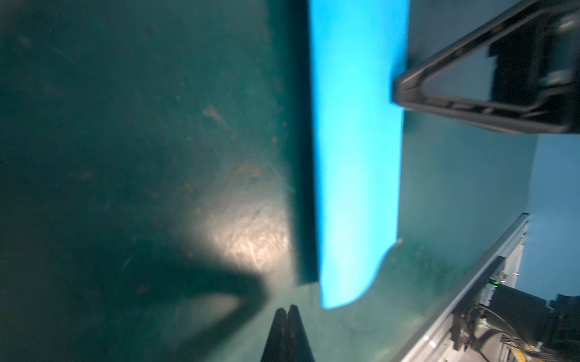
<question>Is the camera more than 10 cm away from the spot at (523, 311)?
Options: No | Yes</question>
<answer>Yes</answer>
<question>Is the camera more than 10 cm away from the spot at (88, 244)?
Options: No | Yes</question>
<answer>No</answer>
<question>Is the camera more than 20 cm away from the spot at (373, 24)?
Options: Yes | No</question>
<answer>No</answer>
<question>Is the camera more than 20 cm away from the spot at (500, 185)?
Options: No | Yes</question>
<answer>Yes</answer>
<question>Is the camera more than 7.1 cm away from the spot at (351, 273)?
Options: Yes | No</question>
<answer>Yes</answer>
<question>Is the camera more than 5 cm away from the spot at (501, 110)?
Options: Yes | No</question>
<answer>Yes</answer>
